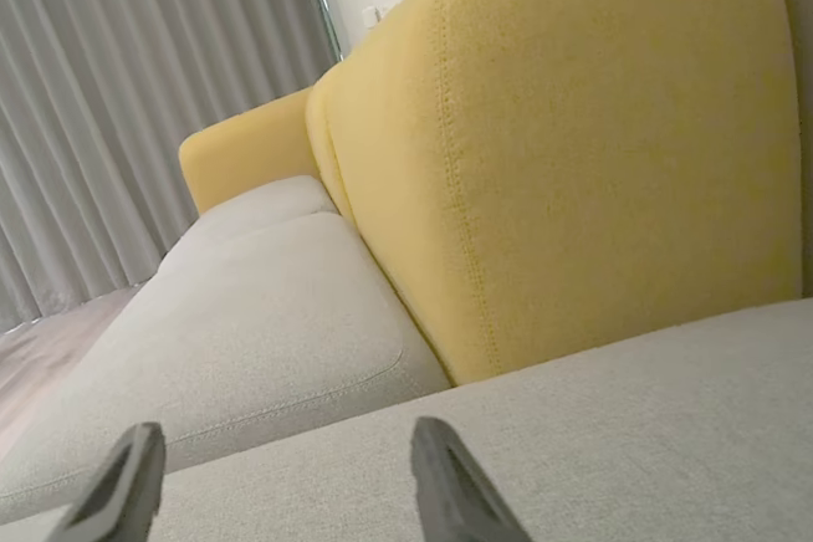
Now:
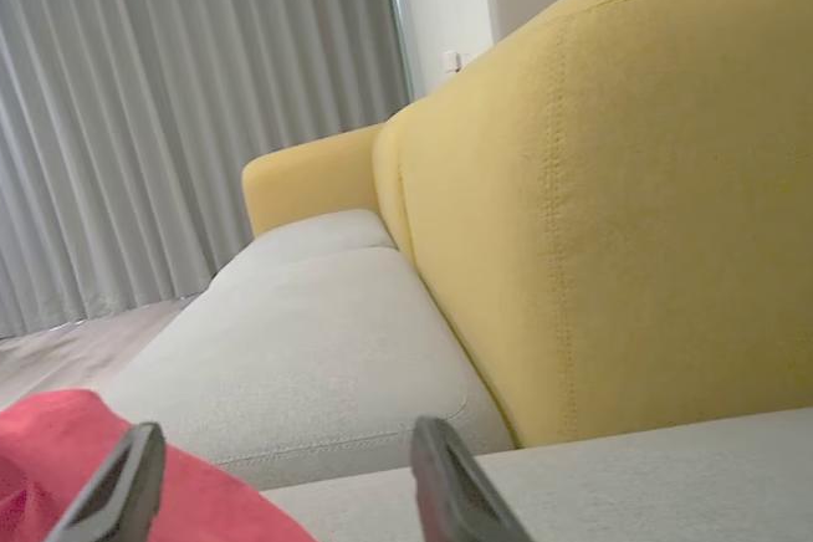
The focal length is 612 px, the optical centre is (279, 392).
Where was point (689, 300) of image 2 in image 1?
[583, 235]
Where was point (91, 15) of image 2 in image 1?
[3, 5]
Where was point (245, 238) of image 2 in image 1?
[190, 216]
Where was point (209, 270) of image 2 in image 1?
[158, 253]
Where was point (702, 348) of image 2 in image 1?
[601, 278]
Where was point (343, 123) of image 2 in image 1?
[274, 89]
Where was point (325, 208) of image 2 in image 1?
[265, 178]
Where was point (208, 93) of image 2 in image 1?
[134, 74]
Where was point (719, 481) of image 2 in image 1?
[607, 396]
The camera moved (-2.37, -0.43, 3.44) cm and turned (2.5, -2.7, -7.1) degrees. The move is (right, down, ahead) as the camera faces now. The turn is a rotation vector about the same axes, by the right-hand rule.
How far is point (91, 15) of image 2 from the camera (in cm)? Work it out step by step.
In image 1: (3, 5)
Lens distortion: small
With the camera's turn undone = (3, 5) rotated by (-2.5, 2.7, 7.1) degrees = (89, 20)
Disparity in y = 20 − 15 = 5 px, too small to triangulate
Estimated depth ≈ 340.8 cm
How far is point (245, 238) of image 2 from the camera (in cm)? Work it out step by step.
In image 1: (190, 216)
Lens distortion: small
With the camera's turn undone = (190, 216) rotated by (-2.5, 2.7, 7.1) degrees = (240, 238)
Disparity in x = 240 − 245 = -5 px, too small to triangulate
Estimated depth ≈ 373.9 cm
